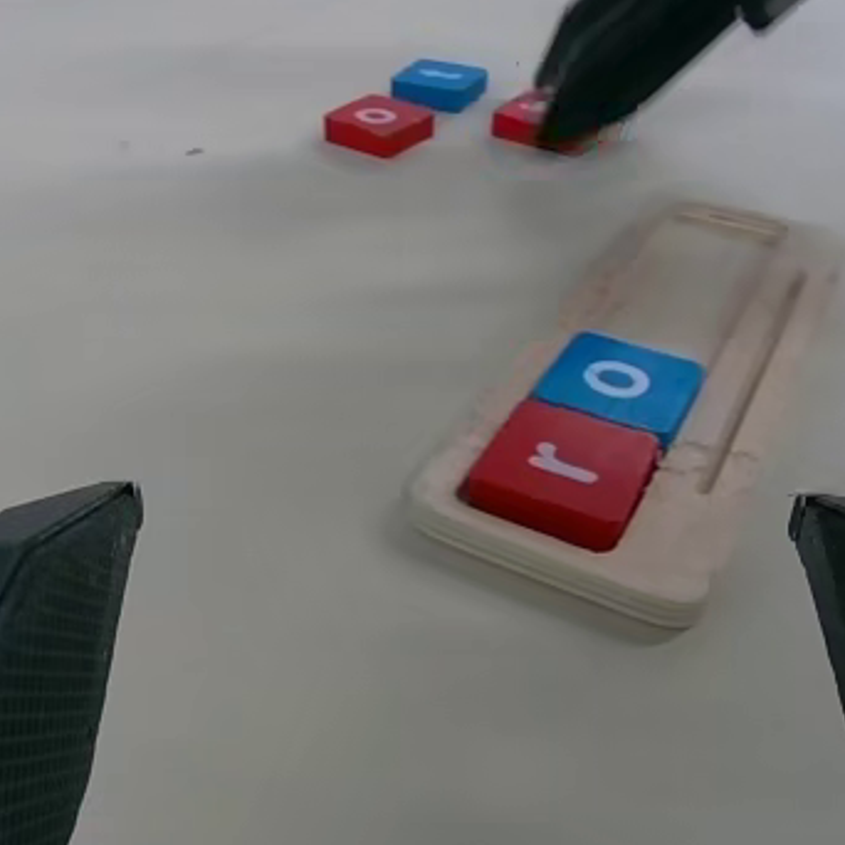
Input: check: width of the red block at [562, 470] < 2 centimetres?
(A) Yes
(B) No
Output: (B)
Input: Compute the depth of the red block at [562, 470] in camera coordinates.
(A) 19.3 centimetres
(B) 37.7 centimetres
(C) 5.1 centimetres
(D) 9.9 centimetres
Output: (A)
